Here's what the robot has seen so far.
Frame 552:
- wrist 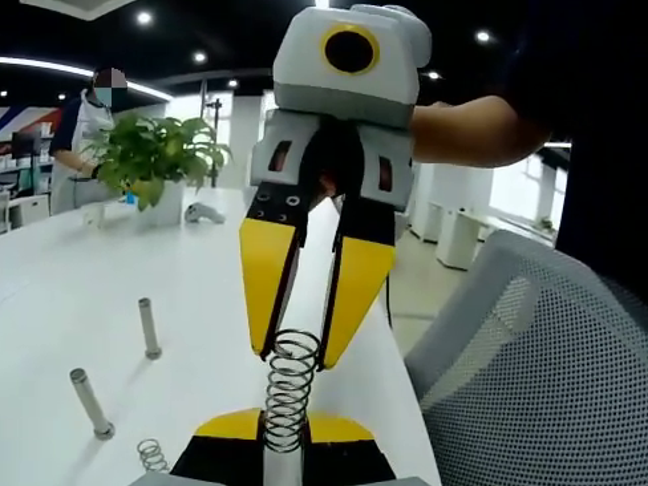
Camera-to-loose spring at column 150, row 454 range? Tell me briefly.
Depth: 112 millimeters.
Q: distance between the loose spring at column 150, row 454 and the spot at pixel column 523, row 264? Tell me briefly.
I'd say 318 millimeters.
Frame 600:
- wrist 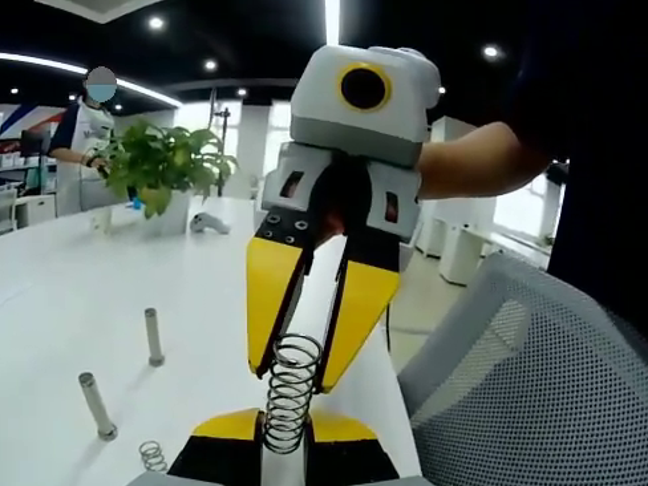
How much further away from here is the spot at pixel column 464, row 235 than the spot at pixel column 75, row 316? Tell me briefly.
2738 millimeters.
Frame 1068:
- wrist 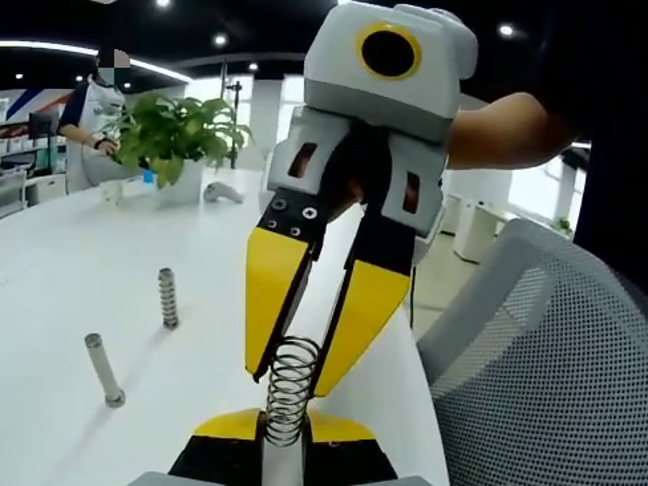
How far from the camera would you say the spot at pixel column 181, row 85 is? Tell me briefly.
The depth is 4332 millimeters.
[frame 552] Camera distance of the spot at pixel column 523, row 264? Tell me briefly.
About 202 millimeters from the camera.
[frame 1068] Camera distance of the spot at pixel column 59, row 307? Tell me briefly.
It's roughly 202 millimeters from the lens.
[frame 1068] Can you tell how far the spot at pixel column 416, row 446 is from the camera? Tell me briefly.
Somewhere near 145 millimeters.
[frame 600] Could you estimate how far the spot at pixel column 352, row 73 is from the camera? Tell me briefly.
127 millimeters.
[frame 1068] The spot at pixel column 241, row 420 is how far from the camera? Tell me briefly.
Maybe 84 millimeters.
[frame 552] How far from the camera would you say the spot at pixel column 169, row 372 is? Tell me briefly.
The depth is 192 millimeters.
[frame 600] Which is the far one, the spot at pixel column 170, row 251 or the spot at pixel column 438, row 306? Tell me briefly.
That's the spot at pixel column 438, row 306.
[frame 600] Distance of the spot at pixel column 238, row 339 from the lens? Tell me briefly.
287 millimeters, roughly.
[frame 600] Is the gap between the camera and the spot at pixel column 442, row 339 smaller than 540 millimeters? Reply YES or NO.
YES
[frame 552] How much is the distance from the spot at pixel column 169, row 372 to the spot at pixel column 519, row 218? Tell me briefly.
~4734 millimeters
